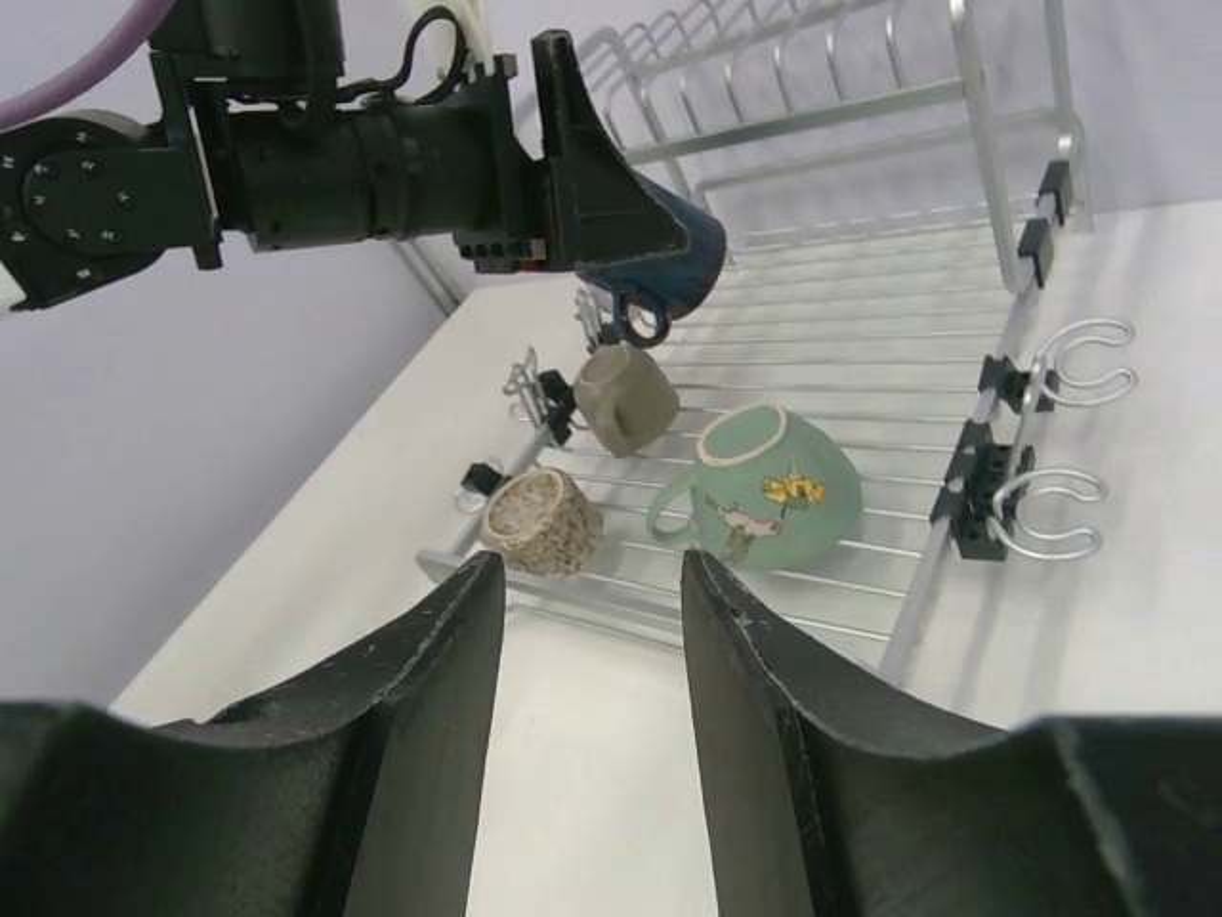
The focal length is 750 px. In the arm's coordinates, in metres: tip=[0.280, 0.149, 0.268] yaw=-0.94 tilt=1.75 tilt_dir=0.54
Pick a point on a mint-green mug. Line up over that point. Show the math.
Mint-green mug: at (774, 488)
Spot straight below the gripper: below the image
Offset right in the image ≈ 0.018 m
Offset up in the image ≈ 0.181 m
Image right, in the arm's axes = (cos(yaw), sin(yaw)) = (cos(-0.94), sin(-0.94)) = (0.590, -0.808)
Image up, in the arm's axes = (-sin(yaw), cos(yaw)) = (0.808, 0.590)
Move = offset right × image right + offset up × image up = 0.018 × (0.590, -0.808) + 0.181 × (0.808, 0.590) = (0.157, 0.092) m
Goal = tip + move = (0.280, 0.149) + (0.157, 0.092) = (0.437, 0.241) m
Distance to move = √(0.157² + 0.092²) = 0.182 m
Lined up before moving (within 0.02 m)? 0.182 ≥ 0.02, so no
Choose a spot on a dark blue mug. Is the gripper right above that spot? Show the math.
Dark blue mug: at (669, 285)
Spot straight below the gripper: below the image
Offset right in the image ≈ 0.002 m
Offset up in the image ≈ 0.274 m
Image right, in the arm's axes = (cos(yaw), sin(yaw)) = (cos(-0.94), sin(-0.94)) = (0.590, -0.808)
Image up, in the arm's axes = (-sin(yaw), cos(yaw)) = (0.808, 0.590)
Move = offset right × image right + offset up × image up = 0.002 × (0.590, -0.808) + 0.274 × (0.808, 0.590) = (0.223, 0.160) m
Goal = tip + move = (0.280, 0.149) + (0.223, 0.160) = (0.503, 0.309) m
Distance to move = √(0.223² + 0.160²) = 0.274 m
Lined up (within 0.02 m)? 0.274 ≥ 0.02, so no
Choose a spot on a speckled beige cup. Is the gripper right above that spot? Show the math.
Speckled beige cup: at (541, 524)
Spot straight below the gripper: below the image
Offset right in the image ≈ -0.119 m
Offset up in the image ≈ 0.223 m
Image right, in the arm's axes = (cos(yaw), sin(yaw)) = (cos(-0.94), sin(-0.94)) = (0.590, -0.808)
Image up, in the arm's axes = (-sin(yaw), cos(yaw)) = (0.808, 0.590)
Move = offset right × image right + offset up × image up = -0.119 × (0.590, -0.808) + 0.223 × (0.808, 0.590) = (0.110, 0.228) m
Goal = tip + move = (0.280, 0.149) + (0.110, 0.228) = (0.390, 0.377) m
Distance to move = √(0.110² + 0.228²) = 0.253 m
Lined up (within 0.02 m)? 0.253 ≥ 0.02, so no
